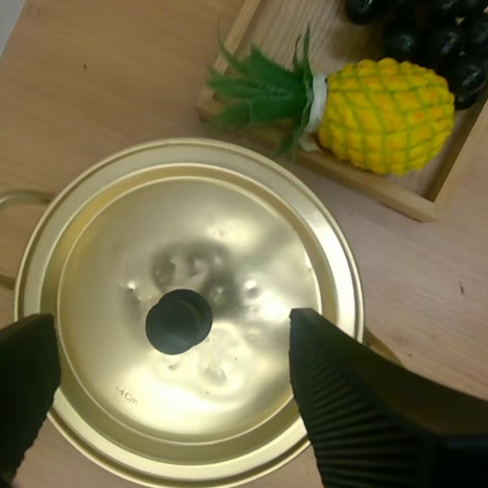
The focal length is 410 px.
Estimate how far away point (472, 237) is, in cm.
25.6
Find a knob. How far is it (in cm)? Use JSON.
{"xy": [179, 320], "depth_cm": 17.2}
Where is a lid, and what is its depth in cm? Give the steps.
Location: (194, 237)
Opposite edges: (103, 468), (264, 157)
Span in the image = √((264 − 103)² + (468 − 157)²) = 350 px
Real span ≈ 17.2 cm
Distance = focal length × real span / span in the image = 410 × 17.2 / 350 = 20.1 cm
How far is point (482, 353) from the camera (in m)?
0.256
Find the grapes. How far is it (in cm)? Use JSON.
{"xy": [445, 26], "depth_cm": 21.2}
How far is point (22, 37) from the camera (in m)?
0.282
